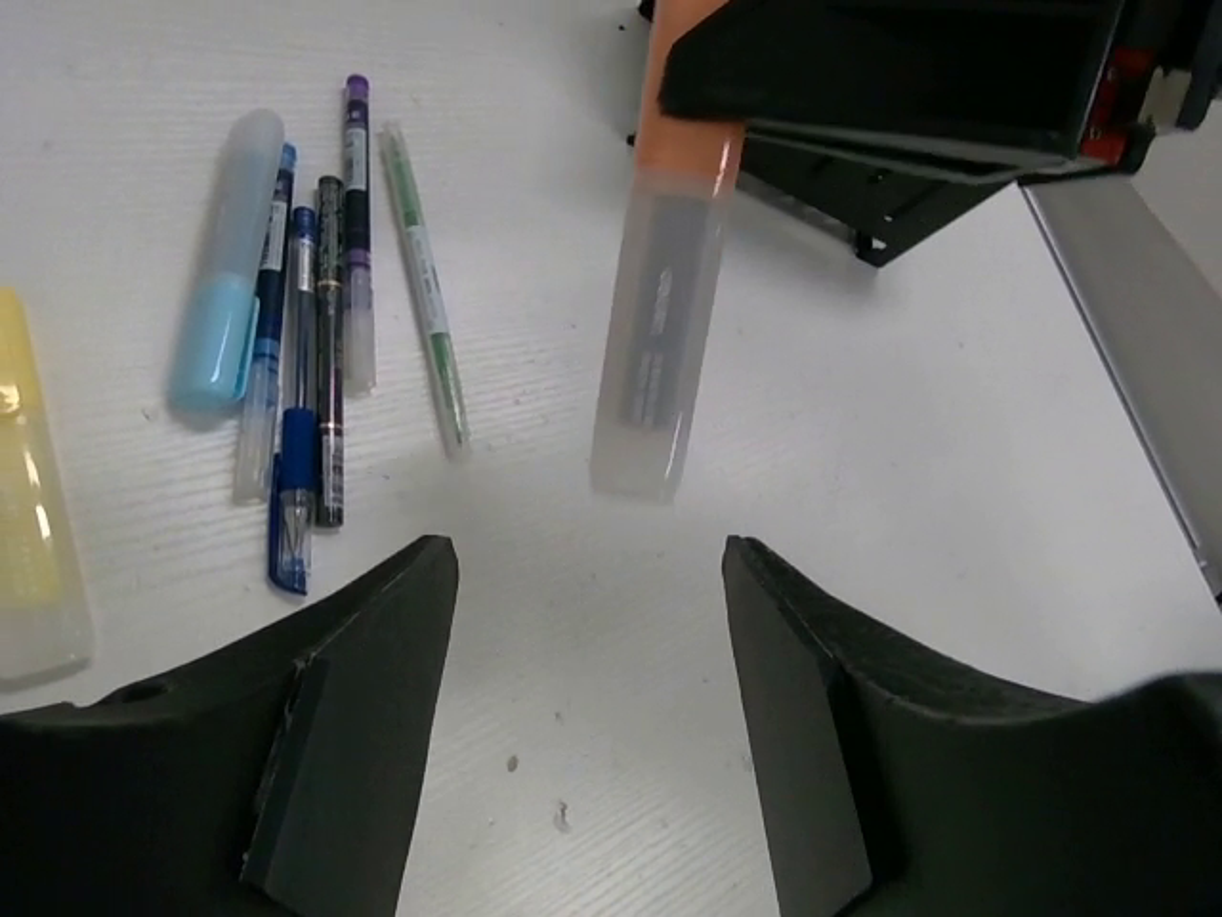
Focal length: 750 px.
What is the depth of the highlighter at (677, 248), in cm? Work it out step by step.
True size ≈ 2.1 cm
Endpoints: (623, 241), (721, 255)
Apparent size = √((721 - 623)² + (255 - 241)²) = 99 px
Distance = focal length × true size / apparent size = 750 × 2.1 / 99 = 15.9 cm
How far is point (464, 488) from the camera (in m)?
0.293
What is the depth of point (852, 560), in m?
0.388
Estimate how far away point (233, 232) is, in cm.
25.8
